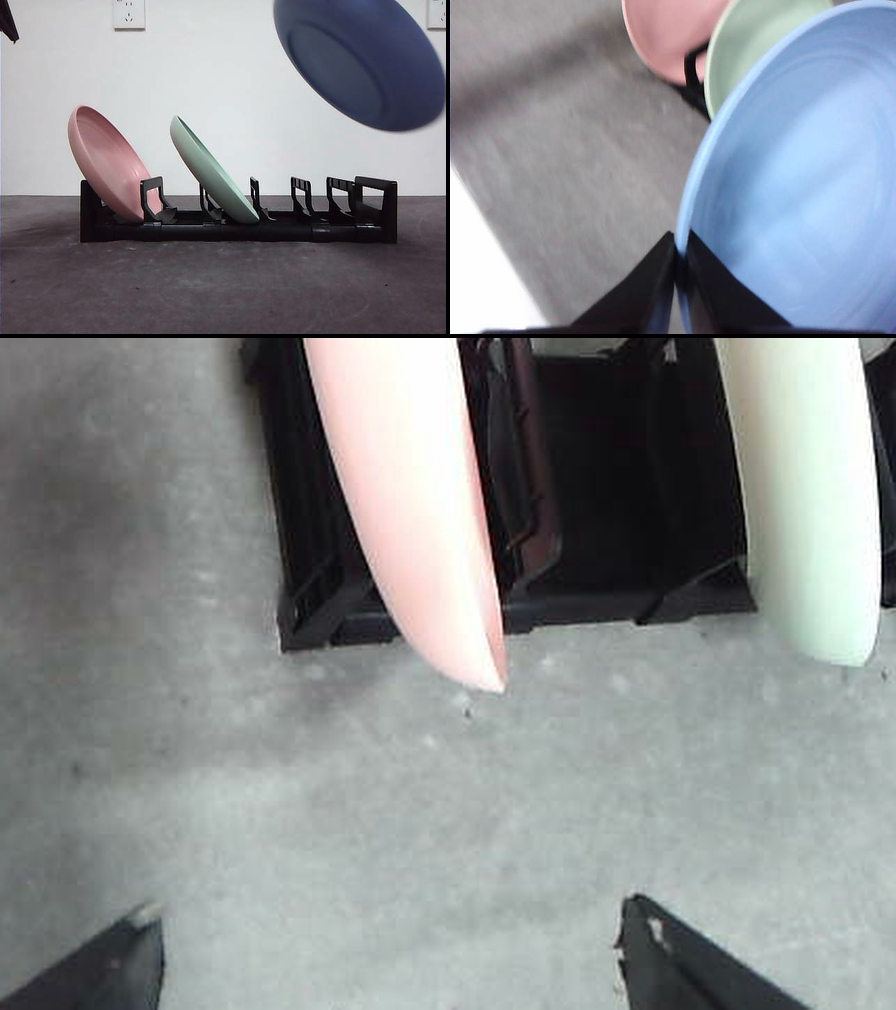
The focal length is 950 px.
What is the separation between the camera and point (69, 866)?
30.5cm

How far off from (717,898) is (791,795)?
0.201 feet

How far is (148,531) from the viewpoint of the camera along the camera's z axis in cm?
34.1

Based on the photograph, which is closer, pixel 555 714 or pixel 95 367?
pixel 95 367

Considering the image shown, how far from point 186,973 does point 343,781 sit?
0.282 feet

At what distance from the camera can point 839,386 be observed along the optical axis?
0.261 meters

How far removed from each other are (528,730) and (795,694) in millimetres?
137

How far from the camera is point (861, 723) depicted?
45.0 centimetres

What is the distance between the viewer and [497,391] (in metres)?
0.378

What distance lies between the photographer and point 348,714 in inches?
13.96

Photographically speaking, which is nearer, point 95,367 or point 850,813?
point 95,367

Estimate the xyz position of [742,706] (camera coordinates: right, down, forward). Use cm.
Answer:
(12.9, 1.4, 42.6)

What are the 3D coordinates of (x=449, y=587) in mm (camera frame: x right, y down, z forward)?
(0, -21, 236)

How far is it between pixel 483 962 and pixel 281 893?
0.265 ft

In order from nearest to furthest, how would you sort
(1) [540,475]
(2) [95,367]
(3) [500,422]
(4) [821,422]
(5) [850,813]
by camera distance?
(4) [821,422]
(1) [540,475]
(2) [95,367]
(3) [500,422]
(5) [850,813]

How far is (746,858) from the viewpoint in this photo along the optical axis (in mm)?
407

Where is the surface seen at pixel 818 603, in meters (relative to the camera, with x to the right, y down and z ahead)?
(0.113, -0.022, 0.301)

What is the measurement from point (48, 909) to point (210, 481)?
16.4 cm

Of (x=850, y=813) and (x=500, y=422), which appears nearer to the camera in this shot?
(x=500, y=422)

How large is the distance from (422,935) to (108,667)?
0.485ft

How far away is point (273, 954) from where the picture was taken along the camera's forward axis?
1.062 feet

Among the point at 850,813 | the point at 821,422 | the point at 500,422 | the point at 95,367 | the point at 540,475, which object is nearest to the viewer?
the point at 821,422

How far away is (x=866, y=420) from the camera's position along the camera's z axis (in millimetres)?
266
